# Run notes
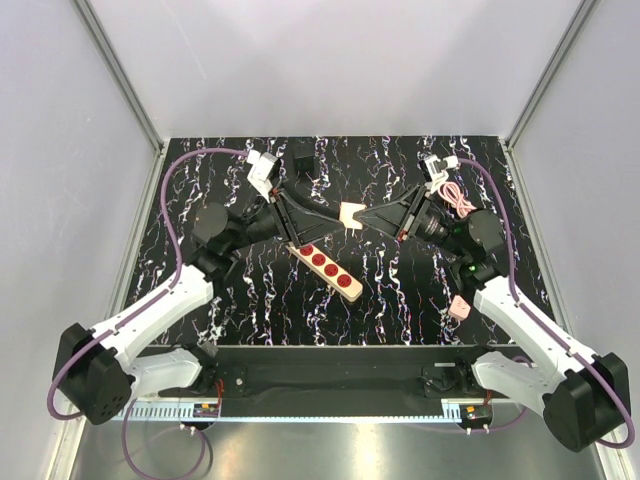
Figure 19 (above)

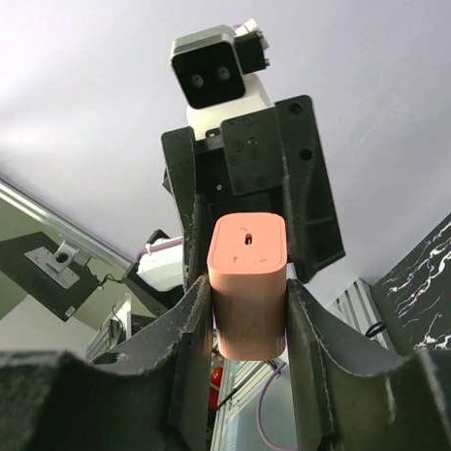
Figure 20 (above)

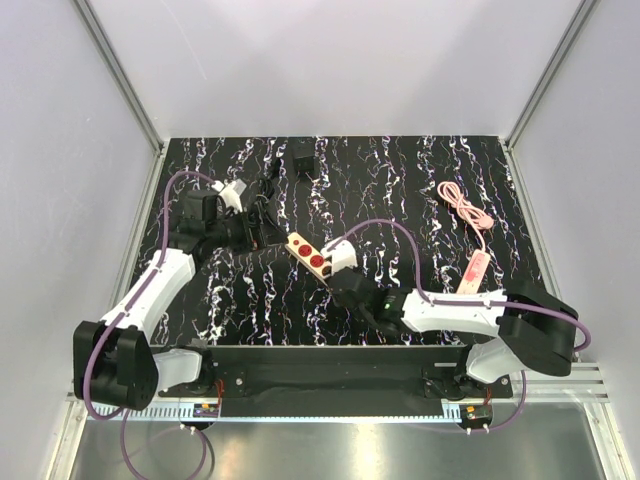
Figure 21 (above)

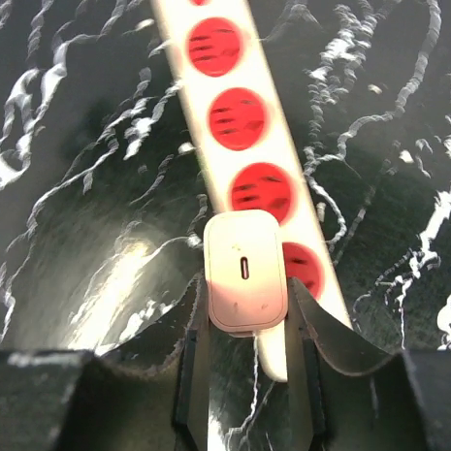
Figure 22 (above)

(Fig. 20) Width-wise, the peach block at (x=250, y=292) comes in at 25 millimetres.
